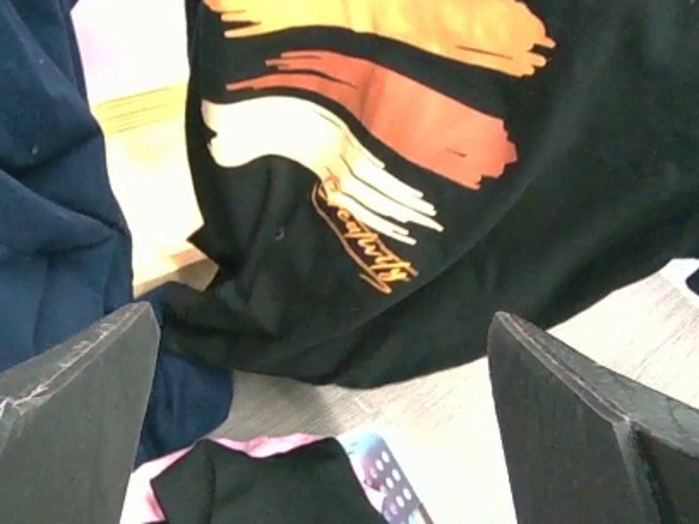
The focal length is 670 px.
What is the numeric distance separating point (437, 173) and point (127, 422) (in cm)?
23.0

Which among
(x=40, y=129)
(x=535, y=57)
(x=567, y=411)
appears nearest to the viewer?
(x=567, y=411)

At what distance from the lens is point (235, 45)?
1.065 ft

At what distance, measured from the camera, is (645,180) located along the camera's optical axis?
0.953 ft

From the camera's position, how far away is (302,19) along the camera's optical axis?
30.6 centimetres

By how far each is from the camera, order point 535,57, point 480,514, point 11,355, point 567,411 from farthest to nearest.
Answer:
point 480,514
point 11,355
point 535,57
point 567,411

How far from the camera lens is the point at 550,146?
11.54 inches

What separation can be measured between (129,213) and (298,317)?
0.295 meters

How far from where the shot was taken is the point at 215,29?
12.77 inches

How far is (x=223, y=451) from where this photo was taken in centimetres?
40.2

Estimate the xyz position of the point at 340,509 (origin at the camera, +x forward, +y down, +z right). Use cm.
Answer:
(38.2, 14.0, -0.5)

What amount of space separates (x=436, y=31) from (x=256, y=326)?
235mm

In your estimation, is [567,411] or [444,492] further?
[444,492]

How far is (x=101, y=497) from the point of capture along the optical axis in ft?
0.379

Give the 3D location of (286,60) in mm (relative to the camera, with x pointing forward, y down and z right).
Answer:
(322, -98, -30)

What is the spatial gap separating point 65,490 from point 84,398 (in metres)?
0.014

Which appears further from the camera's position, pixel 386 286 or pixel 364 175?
pixel 386 286

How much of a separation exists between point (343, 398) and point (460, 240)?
279 mm

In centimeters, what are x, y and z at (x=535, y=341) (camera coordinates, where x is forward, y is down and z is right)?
(12.2, 1.4, 3.3)

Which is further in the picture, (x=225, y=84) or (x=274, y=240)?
(x=274, y=240)

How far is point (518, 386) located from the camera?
0.128 meters

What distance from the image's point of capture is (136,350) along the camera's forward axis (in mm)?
134
